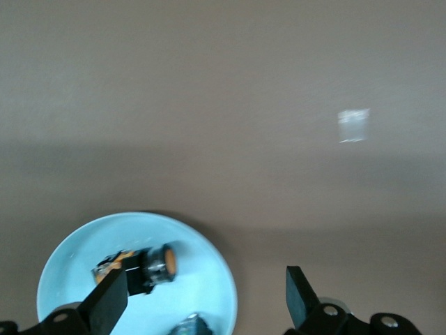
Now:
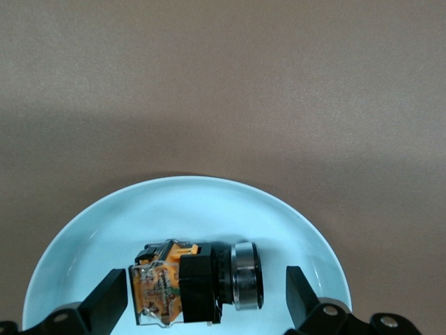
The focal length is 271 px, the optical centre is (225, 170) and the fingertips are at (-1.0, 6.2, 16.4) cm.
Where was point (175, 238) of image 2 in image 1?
[123, 249]
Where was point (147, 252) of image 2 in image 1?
[104, 258]
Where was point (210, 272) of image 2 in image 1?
[137, 265]
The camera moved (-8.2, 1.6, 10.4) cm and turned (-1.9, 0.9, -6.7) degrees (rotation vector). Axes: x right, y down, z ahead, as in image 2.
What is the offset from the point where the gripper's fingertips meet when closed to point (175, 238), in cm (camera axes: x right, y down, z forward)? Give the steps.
Same point in image 1: (123, 249)
Lens distortion: small
With the camera's turn undone = (123, 249) rotated by (1.9, -0.9, 6.7) degrees = (111, 227)
Parallax in x = 111 - 175 = -64 px
Pixels from centre = 111 - 225 = -114 px
Depth = (focal length * move right - pixels from centre * move ahead) / parallax = (271 * (-8.2) - (-114) * 10.4) / (-64) = (-2222.2 - (-1185.6)) / (-64) = -1036.6 / (-64) = 16.2 cm
Right of the camera = (x - centre x) * depth / focal length = (175 - 225) * 16.2 / 271 = -3.0 cm
Down from the camera = (y - centre y) * depth / focal length = (238 - 170) * 16.2 / 271 = 4.1 cm
From the fingertips = (right, down, depth) - fingertips = (-3.0, 4.1, 16.2) - (-1.0, 6.2, 16.4) = (-2.0, -2.1, -0.2) cm
Would the fingertips close on that exact spot? no
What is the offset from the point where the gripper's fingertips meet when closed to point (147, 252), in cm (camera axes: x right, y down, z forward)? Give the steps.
Same point in image 1: (104, 258)
Lens distortion: small
With the camera's turn undone = (104, 258) rotated by (1.9, -0.9, 6.7) degrees = (91, 234)
Parallax in x = 91 - 147 = -56 px
Pixels from centre = 91 - 225 = -134 px
Depth = (focal length * move right - pixels from centre * move ahead) / parallax = (271 * (-8.2) - (-134) * 10.4) / (-56) = (-2222.2 - (-1393.6)) / (-56) = -828.6 / (-56) = 14.8 cm
Right of the camera = (x - centre x) * depth / focal length = (147 - 225) * 14.8 / 271 = -4.3 cm
Down from the camera = (y - centre y) * depth / focal length = (252 - 170) * 14.8 / 271 = 4.5 cm
From the fingertips = (right, down, depth) - fingertips = (-4.3, 4.5, 14.8) - (-1.0, 6.2, 16.4) = (-3.3, -1.7, -1.6) cm
Would the fingertips close on that exact spot? no
